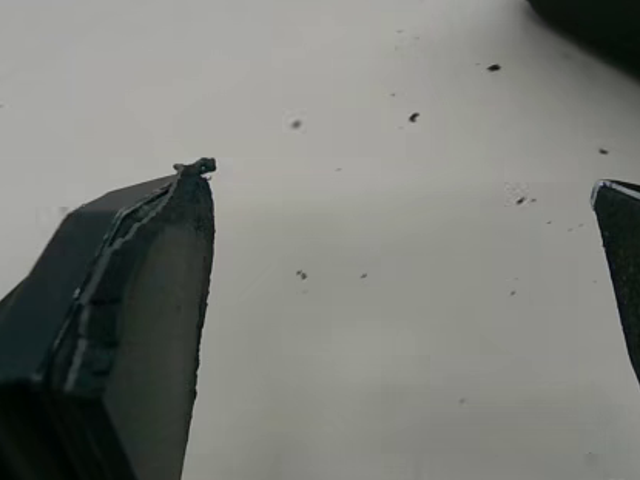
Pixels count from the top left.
Determine whether pixel (141, 227) is positioned at a distance of less than 56 mm from the camera. Reply YES or NO. Answer: NO
Determine whether pixel (119, 230) is positioned at a distance of less than 50 mm from the camera. Reply YES or NO. Answer: NO
Determine whether pixel (130, 284) is positioned at a distance of less than 50 mm from the camera. Reply YES or NO. Answer: NO
